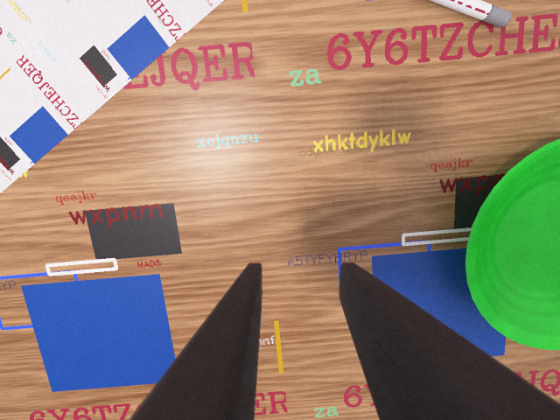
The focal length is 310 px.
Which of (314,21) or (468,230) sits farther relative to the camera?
(468,230)

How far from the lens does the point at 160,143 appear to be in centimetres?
19.9

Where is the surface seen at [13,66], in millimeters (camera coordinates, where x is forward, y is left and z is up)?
(188, 163, 88)

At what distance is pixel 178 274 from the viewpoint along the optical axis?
219 mm

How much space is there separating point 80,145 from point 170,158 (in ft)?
0.189

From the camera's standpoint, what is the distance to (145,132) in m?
0.198

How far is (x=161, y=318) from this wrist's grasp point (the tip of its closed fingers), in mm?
153

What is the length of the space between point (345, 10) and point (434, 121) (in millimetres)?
88

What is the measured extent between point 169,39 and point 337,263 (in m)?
0.181

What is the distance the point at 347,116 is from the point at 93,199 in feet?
0.584

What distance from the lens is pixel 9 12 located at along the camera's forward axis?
0.182 meters

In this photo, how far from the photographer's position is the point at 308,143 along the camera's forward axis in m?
0.200

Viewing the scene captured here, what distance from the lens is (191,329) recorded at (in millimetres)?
229

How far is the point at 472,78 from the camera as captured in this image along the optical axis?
7.58 inches

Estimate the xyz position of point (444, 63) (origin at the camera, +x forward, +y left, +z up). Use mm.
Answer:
(190, -102, 91)

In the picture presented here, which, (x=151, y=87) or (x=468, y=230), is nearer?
(x=151, y=87)

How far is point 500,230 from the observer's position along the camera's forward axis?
21.0 centimetres

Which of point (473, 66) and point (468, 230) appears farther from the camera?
point (468, 230)

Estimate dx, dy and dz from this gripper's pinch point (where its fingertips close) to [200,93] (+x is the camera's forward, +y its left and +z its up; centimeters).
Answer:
(7.2, 5.8, 10.1)

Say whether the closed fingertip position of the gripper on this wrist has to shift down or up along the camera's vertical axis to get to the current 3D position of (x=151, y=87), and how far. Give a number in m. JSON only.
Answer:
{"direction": "up", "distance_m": 0.105}

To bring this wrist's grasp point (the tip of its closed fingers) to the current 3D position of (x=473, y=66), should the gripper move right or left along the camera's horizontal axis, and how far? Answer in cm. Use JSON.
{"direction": "right", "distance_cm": 11.2}

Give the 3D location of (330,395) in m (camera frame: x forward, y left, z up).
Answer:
(0.243, -0.040, -0.148)

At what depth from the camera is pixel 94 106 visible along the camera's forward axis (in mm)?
194

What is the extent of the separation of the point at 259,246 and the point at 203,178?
0.198 feet

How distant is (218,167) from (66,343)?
0.584 feet
